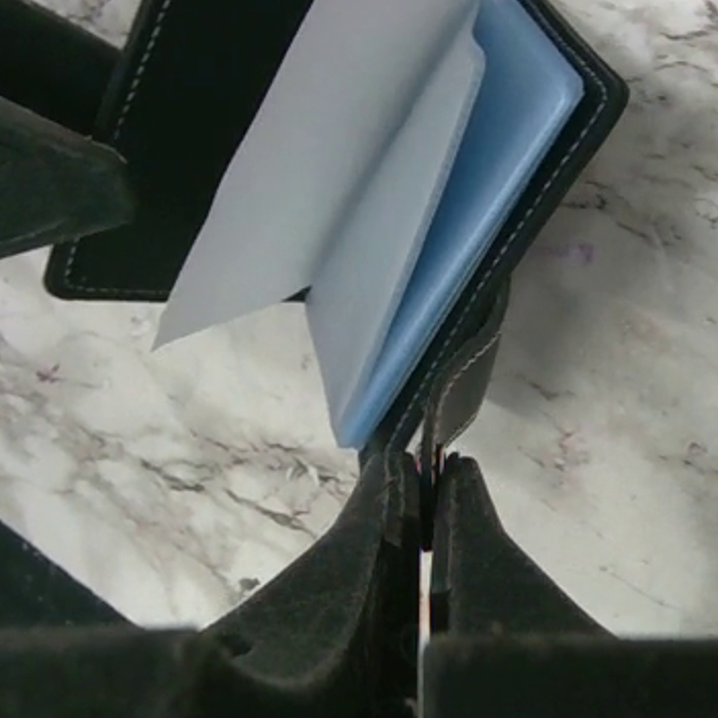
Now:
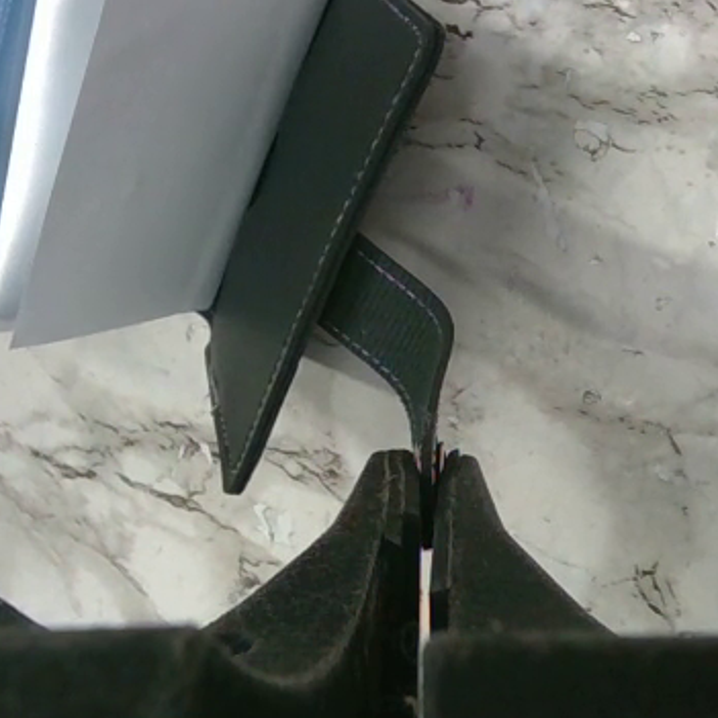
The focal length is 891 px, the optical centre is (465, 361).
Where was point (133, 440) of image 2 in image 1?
[243, 459]
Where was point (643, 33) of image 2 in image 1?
out of view
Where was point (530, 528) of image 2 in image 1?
[628, 568]
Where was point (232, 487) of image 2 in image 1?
hidden
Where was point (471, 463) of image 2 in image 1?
on the gripper
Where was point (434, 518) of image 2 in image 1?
on the gripper
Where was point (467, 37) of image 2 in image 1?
hidden
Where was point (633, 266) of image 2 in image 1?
out of view
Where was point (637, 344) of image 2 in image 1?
out of view
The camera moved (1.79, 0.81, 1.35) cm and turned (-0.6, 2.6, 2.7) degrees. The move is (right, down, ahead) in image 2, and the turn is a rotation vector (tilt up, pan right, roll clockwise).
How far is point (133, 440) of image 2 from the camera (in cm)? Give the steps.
Same point in image 1: (243, 459)
Lens distortion: small
With the camera's turn undone = (243, 459) rotated by (0.6, -2.6, -2.7) degrees = (205, 462)
Disparity in x = 205 - 133 = 72 px
Pixels from centre = 205 - 465 = -260 px
Depth = (focal length * move right - pixels from centre * move ahead) / disparity = (891 * 1.79 - (-260) * 1.35) / 72 = (1594.89 - (-351)) / 72 = 1945.89 / 72 = 27.0 cm
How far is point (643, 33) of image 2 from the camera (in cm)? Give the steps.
Same point in image 1: out of view, so can't triangulate
Depth by eye ~ 17.7 cm
